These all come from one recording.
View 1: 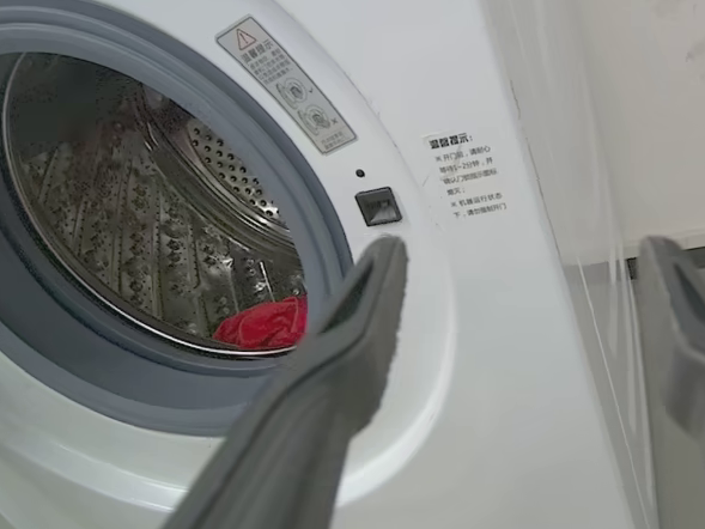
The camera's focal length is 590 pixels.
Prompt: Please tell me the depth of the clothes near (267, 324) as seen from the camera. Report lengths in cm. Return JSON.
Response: {"result_cm": 64}

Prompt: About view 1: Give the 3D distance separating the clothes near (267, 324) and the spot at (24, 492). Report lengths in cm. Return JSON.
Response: {"result_cm": 27}

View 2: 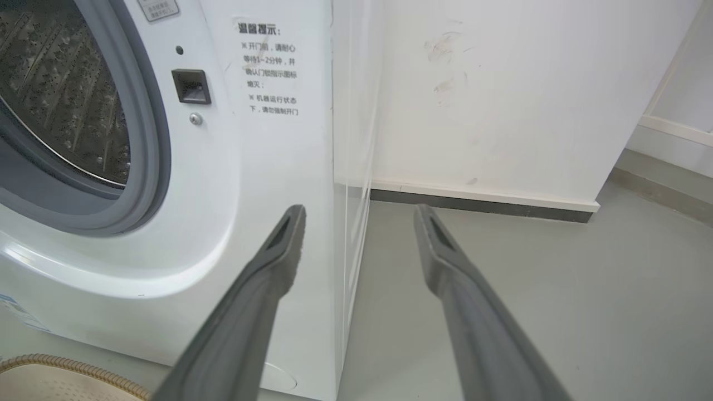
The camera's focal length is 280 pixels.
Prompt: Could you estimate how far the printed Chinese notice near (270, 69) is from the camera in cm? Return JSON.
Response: {"result_cm": 15}

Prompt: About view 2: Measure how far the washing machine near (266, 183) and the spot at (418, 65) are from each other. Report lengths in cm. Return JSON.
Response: {"result_cm": 65}

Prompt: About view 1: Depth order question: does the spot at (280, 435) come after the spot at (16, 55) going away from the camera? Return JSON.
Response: {"result": false}

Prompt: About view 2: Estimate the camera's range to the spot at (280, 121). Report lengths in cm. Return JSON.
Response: {"result_cm": 17}

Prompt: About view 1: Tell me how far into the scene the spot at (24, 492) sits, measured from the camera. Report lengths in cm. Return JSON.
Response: {"result_cm": 66}

